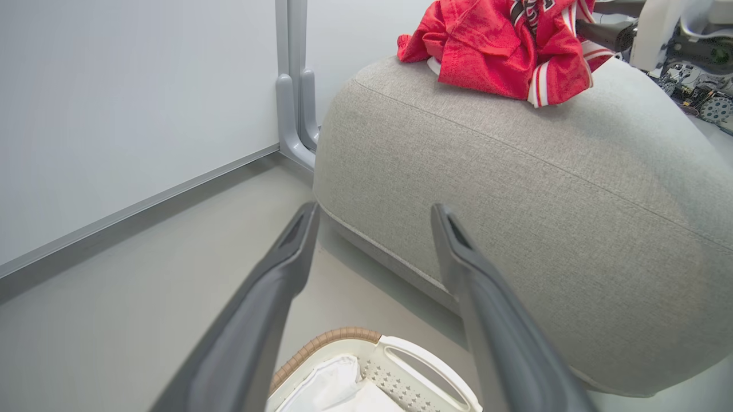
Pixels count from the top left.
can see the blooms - false
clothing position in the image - column 487, row 51
